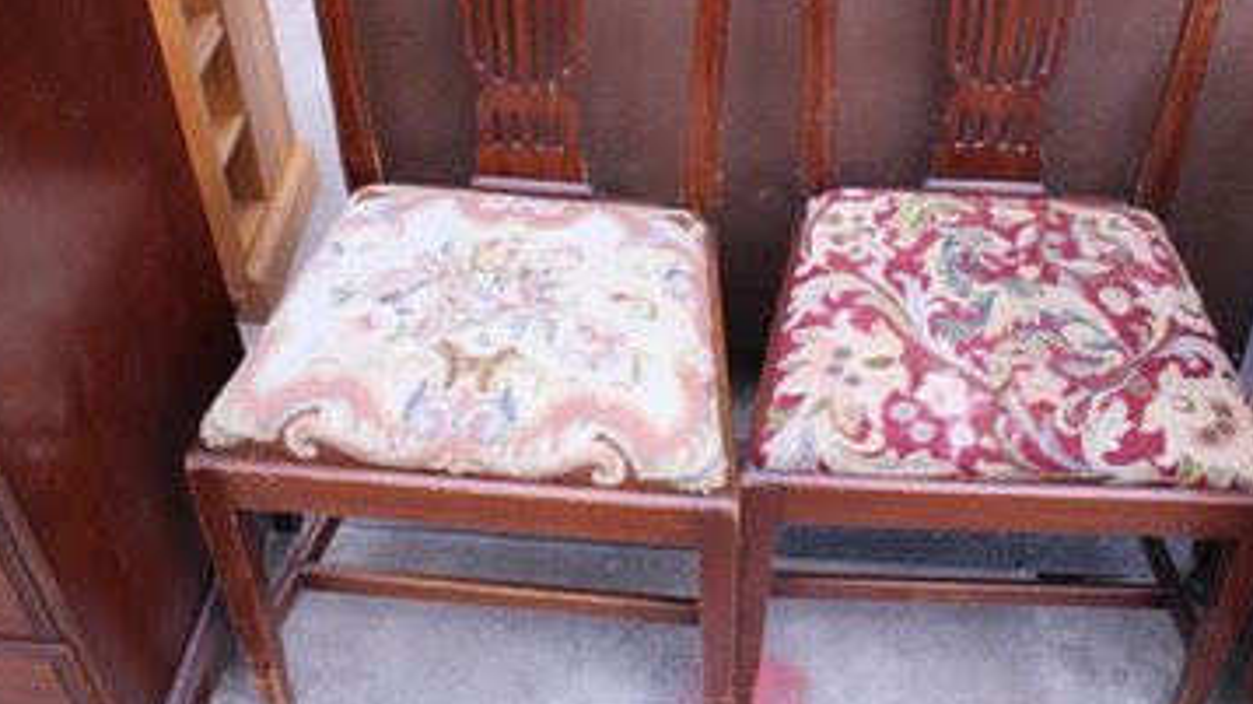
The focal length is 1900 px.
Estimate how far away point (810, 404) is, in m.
1.70
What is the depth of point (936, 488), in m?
1.69
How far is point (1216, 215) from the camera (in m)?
2.15
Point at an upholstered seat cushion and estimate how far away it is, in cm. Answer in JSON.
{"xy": [999, 352], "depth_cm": 173.7}
